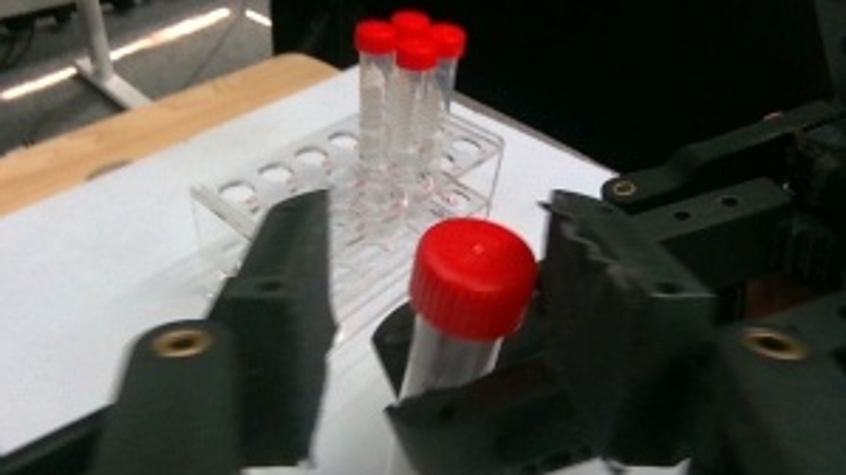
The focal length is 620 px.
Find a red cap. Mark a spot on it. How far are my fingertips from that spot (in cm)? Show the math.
Where the fingertips would meet: pixel (434, 262), depth ≈ 11.4 cm
Red cap: pixel (476, 264), depth ≈ 11.0 cm
Forward = object depth - fingertip depth = 11.0 - 11.4 = -0.4 cm
Right of the fingertips ≈ 0.7 cm
Down from the fingertips ≈ 0.0 cm
Straight-line distance = sqrt(forward^2 + right^2 + down^2) = sqrt((-0.4)^2 + 0.7^2 + 0.0^2) = 0.8 cm
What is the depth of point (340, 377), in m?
0.302
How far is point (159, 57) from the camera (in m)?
1.941
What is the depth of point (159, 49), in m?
1.987
